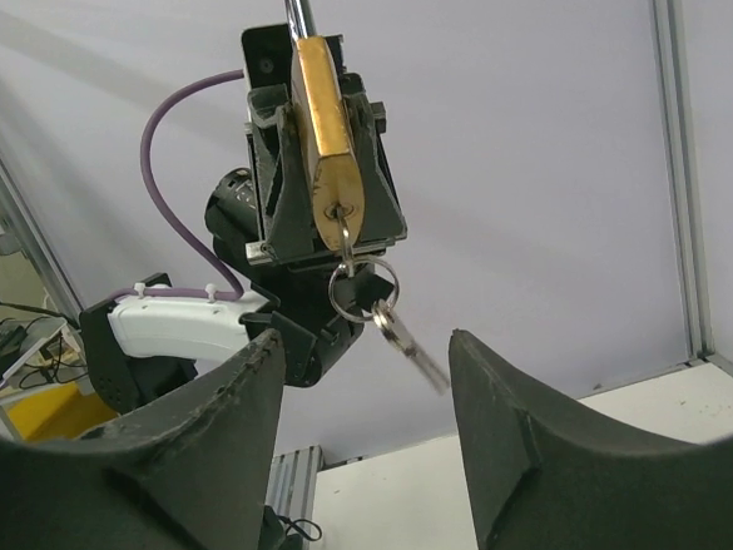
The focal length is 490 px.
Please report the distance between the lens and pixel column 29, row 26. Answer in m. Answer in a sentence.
The z-distance from the camera to pixel column 29, row 26 is 0.709m.
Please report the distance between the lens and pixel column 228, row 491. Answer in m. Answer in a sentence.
The z-distance from the camera to pixel column 228, row 491 is 0.090m.
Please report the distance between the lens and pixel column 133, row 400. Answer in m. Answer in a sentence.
The z-distance from the camera to pixel column 133, row 400 is 0.486m.
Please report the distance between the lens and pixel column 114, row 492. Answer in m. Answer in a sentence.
The z-distance from the camera to pixel column 114, row 492 is 0.051m.
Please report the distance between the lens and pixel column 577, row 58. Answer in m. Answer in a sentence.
The z-distance from the camera to pixel column 577, row 58 is 0.722m.
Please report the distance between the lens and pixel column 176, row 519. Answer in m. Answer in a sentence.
The z-distance from the camera to pixel column 176, row 519 is 0.066m.
